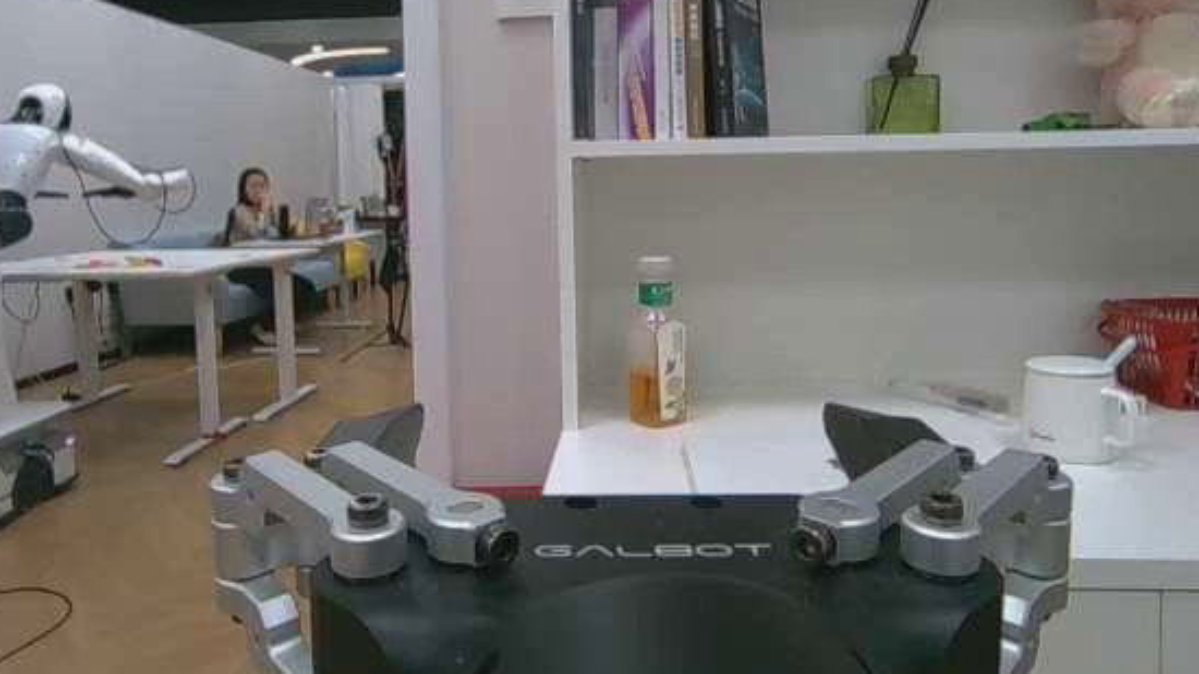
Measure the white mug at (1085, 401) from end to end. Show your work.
Real span ≈ 10.5 cm
Edges: (1085, 358), (1085, 463)
Apparent span = 463 - 358 = 105 px
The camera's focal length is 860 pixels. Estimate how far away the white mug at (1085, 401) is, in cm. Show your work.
Depth = focal length · real span / apparent span = 860 · 10.5 / 105 = 86.0 cm
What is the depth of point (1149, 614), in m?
0.65
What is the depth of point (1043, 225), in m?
1.20
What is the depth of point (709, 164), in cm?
109.5
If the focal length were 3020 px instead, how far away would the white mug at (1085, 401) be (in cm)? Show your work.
Depth = focal length · real span / apparent span = 3020 · 10.5 / 105 = 302.0 cm
